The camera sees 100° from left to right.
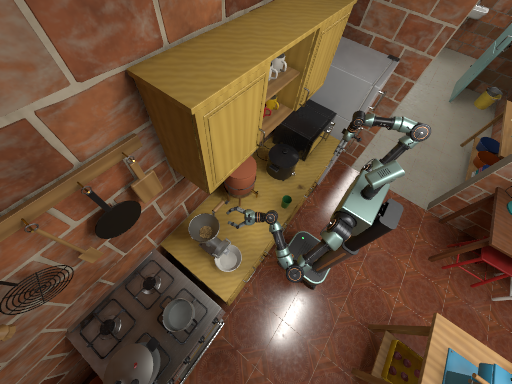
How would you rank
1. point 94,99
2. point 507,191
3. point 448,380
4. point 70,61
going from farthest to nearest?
point 507,191
point 448,380
point 94,99
point 70,61

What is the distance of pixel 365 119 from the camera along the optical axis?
120.6 cm

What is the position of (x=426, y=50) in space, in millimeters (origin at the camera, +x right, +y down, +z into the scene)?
(1447, -1201, 1814)

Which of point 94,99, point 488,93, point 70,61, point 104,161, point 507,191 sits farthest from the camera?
point 488,93

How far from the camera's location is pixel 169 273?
1.355 meters

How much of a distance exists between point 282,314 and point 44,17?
2.359 meters

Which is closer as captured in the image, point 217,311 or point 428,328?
point 217,311

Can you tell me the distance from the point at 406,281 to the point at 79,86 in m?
3.042

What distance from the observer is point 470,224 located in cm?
260.8

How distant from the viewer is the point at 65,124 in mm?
611

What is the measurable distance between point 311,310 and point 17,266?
2.149 metres

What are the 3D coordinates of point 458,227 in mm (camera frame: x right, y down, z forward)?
(2586, 453, 2730)

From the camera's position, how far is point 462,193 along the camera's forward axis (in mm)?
2420

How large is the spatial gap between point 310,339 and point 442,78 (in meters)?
5.871

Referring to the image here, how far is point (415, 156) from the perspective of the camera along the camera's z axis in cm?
334.8

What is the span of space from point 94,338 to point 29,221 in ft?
2.770

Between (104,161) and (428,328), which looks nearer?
(104,161)

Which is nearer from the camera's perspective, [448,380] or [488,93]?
[448,380]

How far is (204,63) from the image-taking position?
70.1cm

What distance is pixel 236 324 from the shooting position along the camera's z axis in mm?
1999

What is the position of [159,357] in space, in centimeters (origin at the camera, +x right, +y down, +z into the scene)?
(-49.2, 84.3, 109.0)

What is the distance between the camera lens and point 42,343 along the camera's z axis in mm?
1052

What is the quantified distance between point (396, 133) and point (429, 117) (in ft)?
3.080
